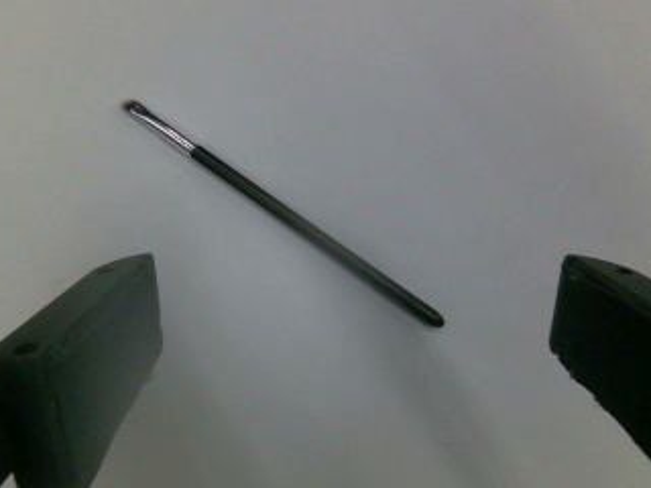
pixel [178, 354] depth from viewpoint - 0.163m.
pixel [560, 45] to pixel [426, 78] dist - 0.061m.
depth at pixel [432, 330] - 0.170m.
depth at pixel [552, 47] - 0.190m.
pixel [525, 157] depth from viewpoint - 0.182m.
